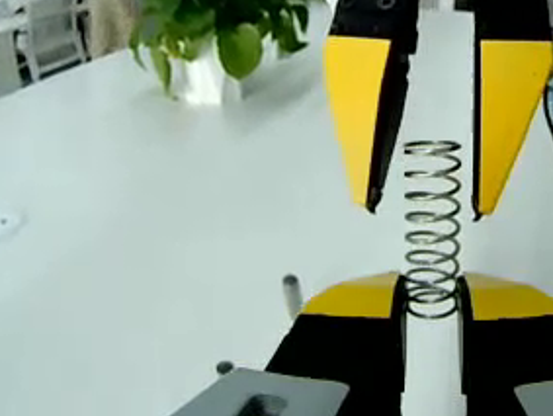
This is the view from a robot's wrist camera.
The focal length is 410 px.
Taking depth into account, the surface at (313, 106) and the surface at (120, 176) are 33.6cm apart.
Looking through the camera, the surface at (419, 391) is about 24.5cm away.
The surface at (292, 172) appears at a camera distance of 50.1cm.
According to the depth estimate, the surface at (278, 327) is 31.2cm from the camera.
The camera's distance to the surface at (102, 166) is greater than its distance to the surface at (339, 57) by 44.1cm.
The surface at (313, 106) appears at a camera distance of 66.9cm.
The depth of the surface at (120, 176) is 52.8cm.
